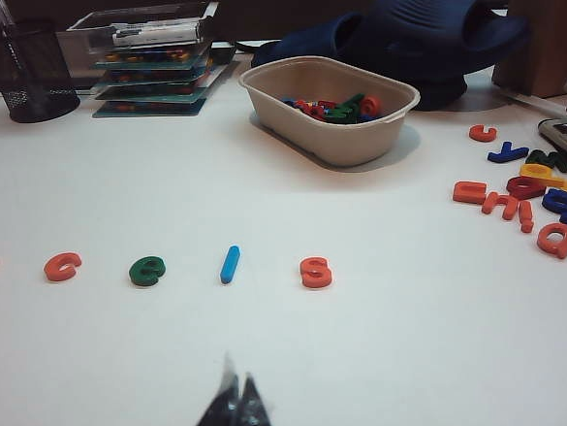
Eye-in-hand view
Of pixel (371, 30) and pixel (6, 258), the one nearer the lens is pixel (6, 258).
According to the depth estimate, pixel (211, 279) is 11.6 inches from the camera.
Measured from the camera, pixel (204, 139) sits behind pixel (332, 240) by 5.8 inches.
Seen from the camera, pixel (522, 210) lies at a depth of 12.8 inches.
